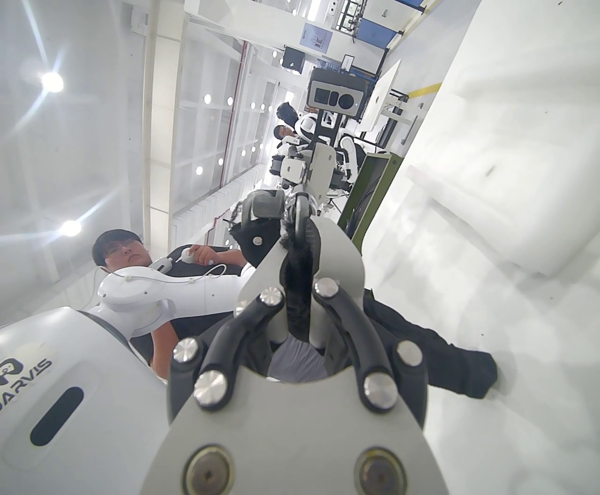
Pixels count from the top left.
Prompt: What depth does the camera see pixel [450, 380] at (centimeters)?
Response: 17.0

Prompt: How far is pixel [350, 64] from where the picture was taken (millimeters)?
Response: 4782

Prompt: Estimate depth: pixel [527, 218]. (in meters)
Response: 0.148

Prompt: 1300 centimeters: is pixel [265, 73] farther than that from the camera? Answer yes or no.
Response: No

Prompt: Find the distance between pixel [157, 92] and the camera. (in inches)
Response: 129.1

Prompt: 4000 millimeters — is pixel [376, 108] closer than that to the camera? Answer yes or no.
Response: Yes

